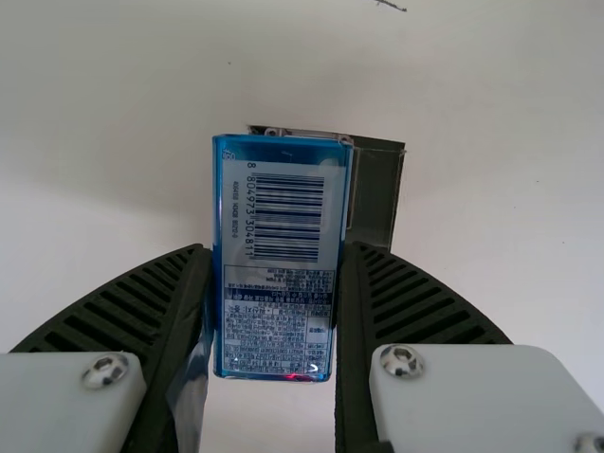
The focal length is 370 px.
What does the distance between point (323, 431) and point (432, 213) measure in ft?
0.407

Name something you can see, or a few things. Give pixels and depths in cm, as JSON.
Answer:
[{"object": "blue box", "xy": [282, 261], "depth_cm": 11.3}, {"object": "scanner", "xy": [375, 193], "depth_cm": 16.7}]

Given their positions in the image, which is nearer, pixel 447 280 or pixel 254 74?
pixel 254 74

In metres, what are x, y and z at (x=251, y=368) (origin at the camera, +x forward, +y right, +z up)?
(0.121, -0.016, -0.046)

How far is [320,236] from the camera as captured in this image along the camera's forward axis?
11.1cm

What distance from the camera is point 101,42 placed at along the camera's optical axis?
0.142 meters

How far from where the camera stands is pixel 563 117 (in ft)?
0.553

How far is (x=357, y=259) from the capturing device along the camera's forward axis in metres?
0.113

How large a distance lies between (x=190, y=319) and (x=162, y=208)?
8.4cm

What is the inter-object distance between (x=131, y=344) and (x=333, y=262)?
60mm

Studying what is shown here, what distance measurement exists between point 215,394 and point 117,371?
12.9 cm

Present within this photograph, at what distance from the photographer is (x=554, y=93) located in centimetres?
16.5

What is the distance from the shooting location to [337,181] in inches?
4.23

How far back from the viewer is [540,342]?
0.194 meters

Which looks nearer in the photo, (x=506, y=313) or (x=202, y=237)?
(x=202, y=237)

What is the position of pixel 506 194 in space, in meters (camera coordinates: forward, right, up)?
(0.174, 0.097, 0.015)

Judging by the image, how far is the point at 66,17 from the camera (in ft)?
0.456

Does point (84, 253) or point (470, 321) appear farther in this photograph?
point (84, 253)
